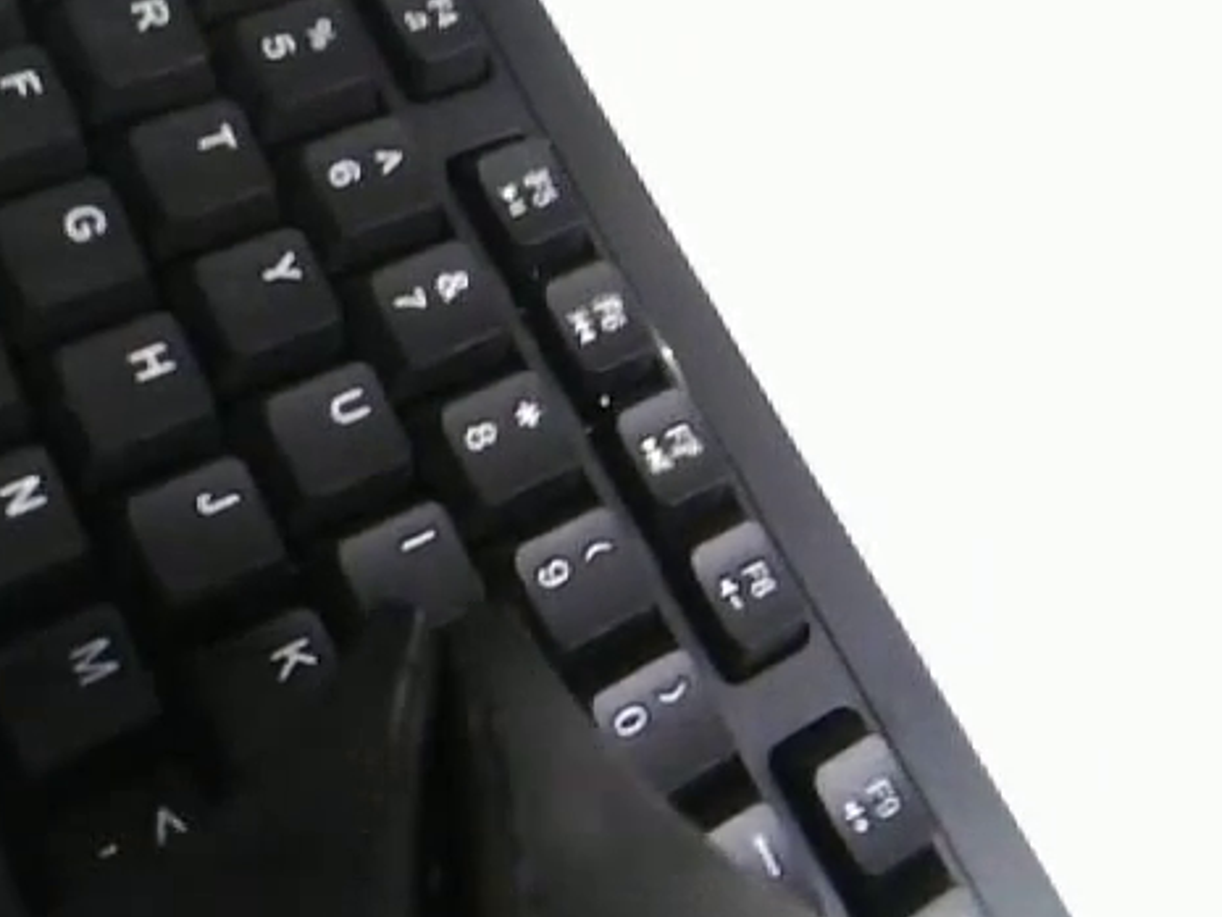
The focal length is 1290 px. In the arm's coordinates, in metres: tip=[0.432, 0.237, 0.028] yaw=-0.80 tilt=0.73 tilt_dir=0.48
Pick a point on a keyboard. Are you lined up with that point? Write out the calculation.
Keyboard: at (137, 269)
Going straight down, the gripper lands at: (375, 778)
Offset right in the image ≈ -0.031 m
Offset up in the image ≈ 0.058 m
Image right, in the arm's axes = (cos(yaw), sin(yaw)) = (cos(-0.80), sin(-0.80)) = (0.697, -0.717)
Image up, in the arm's axes = (-sin(yaw), cos(yaw)) = (0.717, 0.697)
Move = offset right × image right + offset up × image up = -0.031 × (0.697, -0.717) + 0.058 × (0.717, 0.697) = (0.020, 0.063) m
Target = tip + move = (0.432, 0.237) + (0.020, 0.063) = (0.452, 0.300) m
Length of the move = √(0.020² + 0.063²) = 0.066 m
Lined up (within 0.02 m)? 0.066 ≥ 0.02, so no
